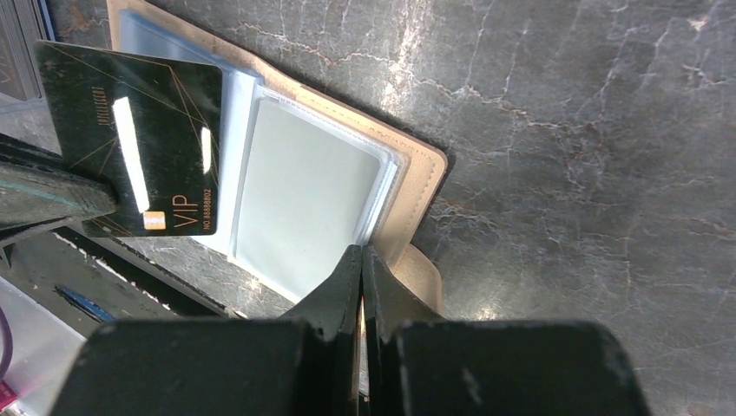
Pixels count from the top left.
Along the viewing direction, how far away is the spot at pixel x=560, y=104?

About 10.5 centimeters

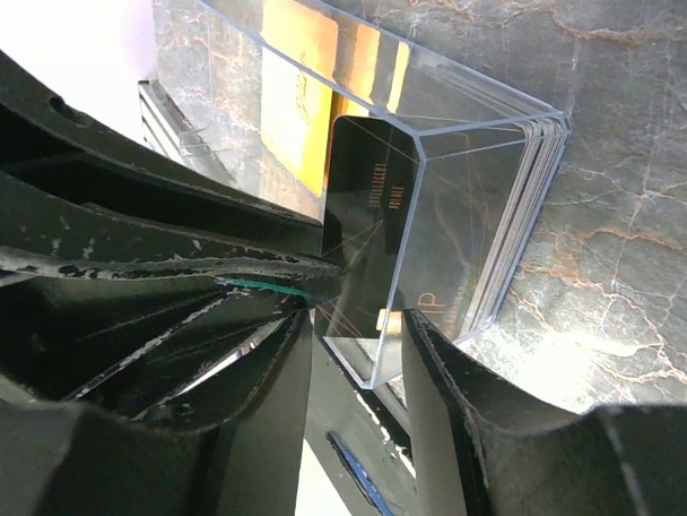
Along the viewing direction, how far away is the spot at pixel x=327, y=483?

About 39.4 centimeters

